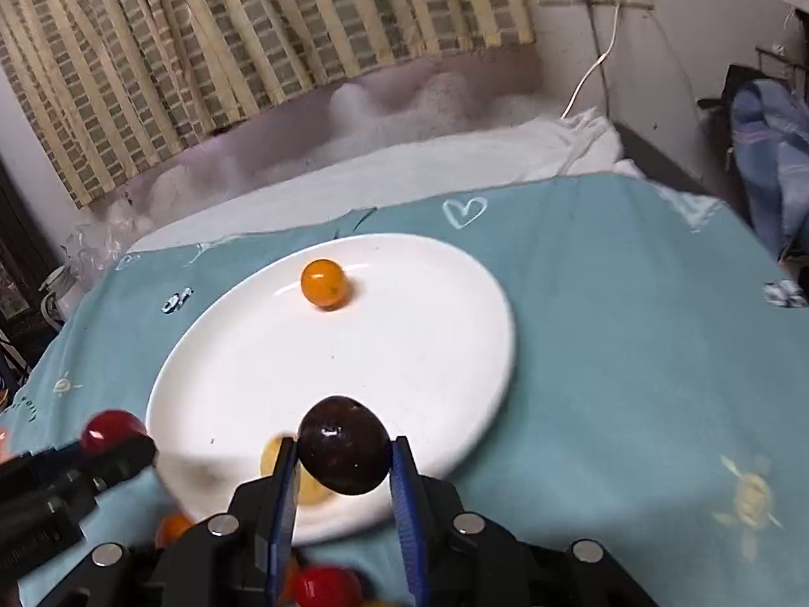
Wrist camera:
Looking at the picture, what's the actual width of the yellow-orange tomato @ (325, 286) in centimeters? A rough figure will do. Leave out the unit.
4

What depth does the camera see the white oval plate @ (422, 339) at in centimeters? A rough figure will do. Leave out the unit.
26

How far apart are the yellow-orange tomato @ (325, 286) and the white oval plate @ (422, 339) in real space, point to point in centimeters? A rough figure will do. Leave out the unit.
9

